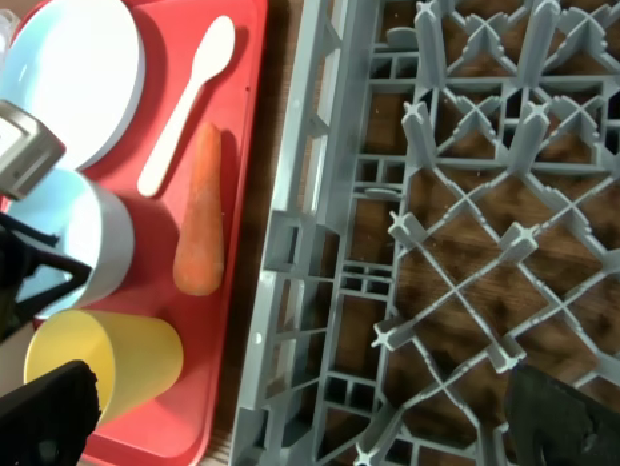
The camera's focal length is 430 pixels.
Is the yellow cup's pixel x-coordinate less than half the image width? Answer: Yes.
Say the yellow cup is blown rightward. Does it drift toward the edge or the middle of the image? Answer: The middle.
With sorted(objs, key=lambda o: o.x), would the carrot appear before or after a detection at the image's centre column? Answer: Before.
